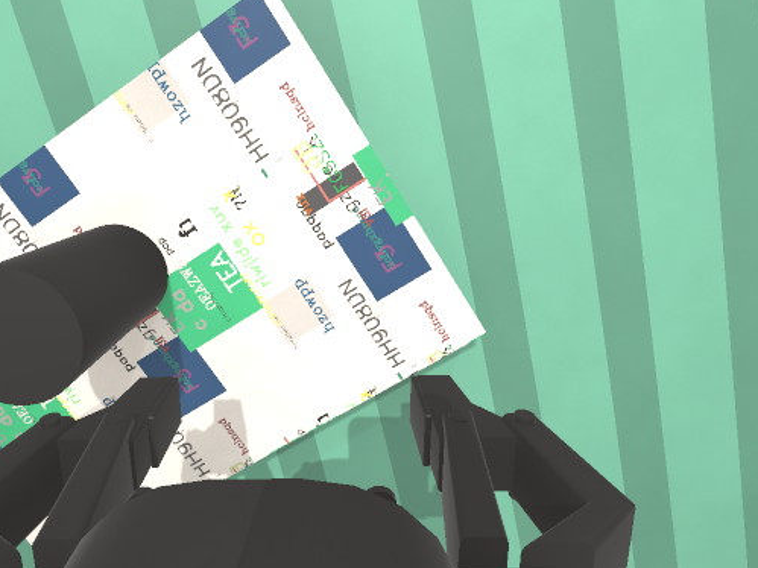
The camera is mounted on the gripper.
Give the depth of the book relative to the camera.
about 18 cm
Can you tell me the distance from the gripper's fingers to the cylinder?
about 7 cm
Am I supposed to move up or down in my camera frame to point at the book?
up
